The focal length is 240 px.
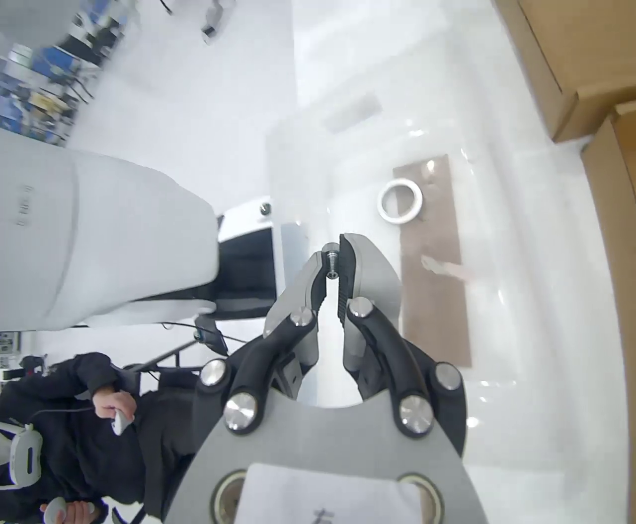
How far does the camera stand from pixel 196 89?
173.1 centimetres

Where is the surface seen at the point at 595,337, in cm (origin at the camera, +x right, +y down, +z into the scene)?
(21.5, 7.4, 18.2)

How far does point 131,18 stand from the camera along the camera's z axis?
2607 millimetres

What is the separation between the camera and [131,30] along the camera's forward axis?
8.324 ft

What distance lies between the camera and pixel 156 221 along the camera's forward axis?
289mm

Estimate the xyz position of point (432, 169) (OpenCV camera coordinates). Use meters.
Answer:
(0.111, -0.085, 0.260)

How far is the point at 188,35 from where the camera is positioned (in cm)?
192.2

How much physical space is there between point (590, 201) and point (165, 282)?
1.521 feet

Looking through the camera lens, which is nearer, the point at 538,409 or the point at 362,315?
the point at 362,315

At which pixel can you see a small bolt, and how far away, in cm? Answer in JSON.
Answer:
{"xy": [333, 263], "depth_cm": 12.5}

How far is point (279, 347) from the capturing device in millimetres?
76

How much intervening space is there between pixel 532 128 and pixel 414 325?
0.223m

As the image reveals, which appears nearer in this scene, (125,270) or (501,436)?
(501,436)

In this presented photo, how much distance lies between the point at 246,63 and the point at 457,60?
1.809m

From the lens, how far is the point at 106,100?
8.249 ft

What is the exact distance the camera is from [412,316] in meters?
0.250

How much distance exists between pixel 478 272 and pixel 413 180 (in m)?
0.116

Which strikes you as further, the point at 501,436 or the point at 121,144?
the point at 121,144
